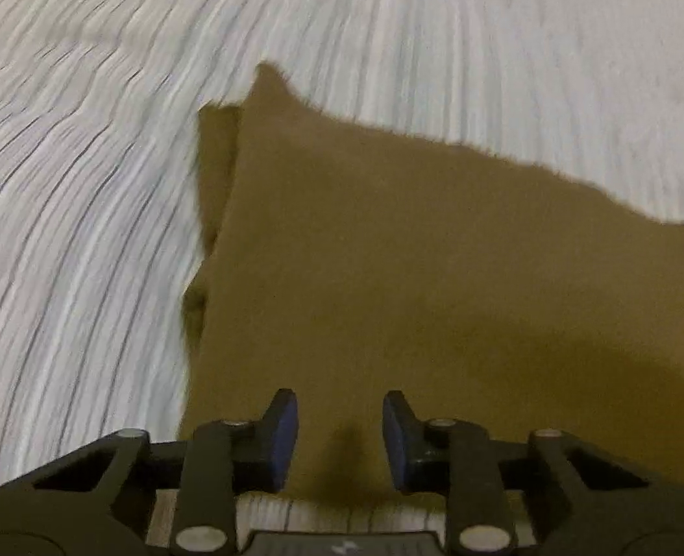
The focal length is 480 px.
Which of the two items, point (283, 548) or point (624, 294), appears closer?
point (283, 548)

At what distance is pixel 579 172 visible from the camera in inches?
13.39

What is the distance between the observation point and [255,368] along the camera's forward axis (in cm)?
22.0

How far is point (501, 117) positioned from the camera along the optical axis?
13.59 inches

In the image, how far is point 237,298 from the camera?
234mm

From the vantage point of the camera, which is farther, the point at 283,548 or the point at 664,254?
the point at 664,254

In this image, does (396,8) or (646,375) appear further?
(396,8)

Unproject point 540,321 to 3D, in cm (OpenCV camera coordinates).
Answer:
(11.5, 2.5, 26.7)

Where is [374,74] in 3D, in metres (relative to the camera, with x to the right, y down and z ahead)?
(0.023, -0.148, 0.334)

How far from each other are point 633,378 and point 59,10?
0.498m

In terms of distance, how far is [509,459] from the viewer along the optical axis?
88 mm

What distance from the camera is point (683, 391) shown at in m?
0.273

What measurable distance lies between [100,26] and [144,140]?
12.9 centimetres

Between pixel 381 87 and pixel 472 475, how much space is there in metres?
0.302

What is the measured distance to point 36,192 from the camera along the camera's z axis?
0.763 feet

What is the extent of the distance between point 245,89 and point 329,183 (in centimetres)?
9.2

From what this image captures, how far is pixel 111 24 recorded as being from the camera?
30.2 cm

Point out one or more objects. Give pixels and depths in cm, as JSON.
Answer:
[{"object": "folded olive-brown garment", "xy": [451, 291], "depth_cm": 26.3}, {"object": "white ribbed bedspread", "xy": [28, 193], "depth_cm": 23.1}]
